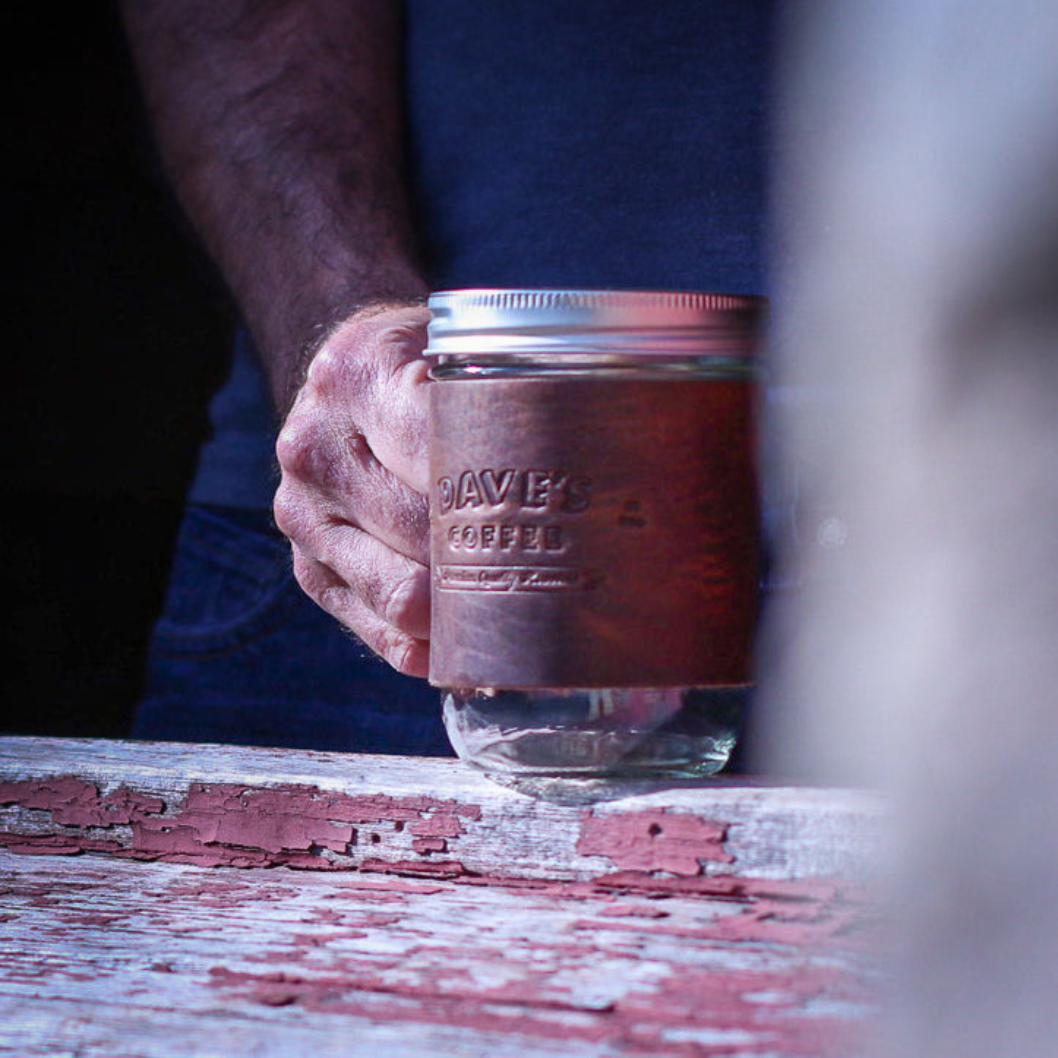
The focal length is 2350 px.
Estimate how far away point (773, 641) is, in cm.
82.5
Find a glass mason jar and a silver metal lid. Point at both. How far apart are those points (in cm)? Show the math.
Glass mason jar: pixel (593, 527), depth ≈ 61.1 cm
Silver metal lid: pixel (590, 322), depth ≈ 61.9 cm
Difference across the image ≈ 5.4 cm
Depth difference = 61.9 - 61.1 = 0.8 cm
Straight-line distance = sqrt(difference across the image^2 + depth difference^2) = sqrt(5.4^2 + 0.8^2) = 5.5 cm
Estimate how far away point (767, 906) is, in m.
0.596
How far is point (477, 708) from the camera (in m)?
0.671
